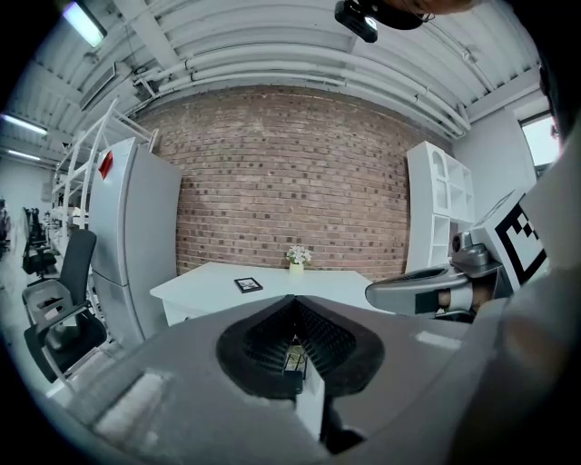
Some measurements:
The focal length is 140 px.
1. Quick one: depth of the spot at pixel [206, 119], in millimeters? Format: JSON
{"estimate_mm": 980}
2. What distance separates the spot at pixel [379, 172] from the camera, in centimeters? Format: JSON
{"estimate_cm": 107.5}
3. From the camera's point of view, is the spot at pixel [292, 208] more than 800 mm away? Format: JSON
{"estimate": true}
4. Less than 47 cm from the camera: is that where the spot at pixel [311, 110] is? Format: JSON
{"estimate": false}
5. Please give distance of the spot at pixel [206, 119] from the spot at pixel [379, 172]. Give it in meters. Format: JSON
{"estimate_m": 1.708}
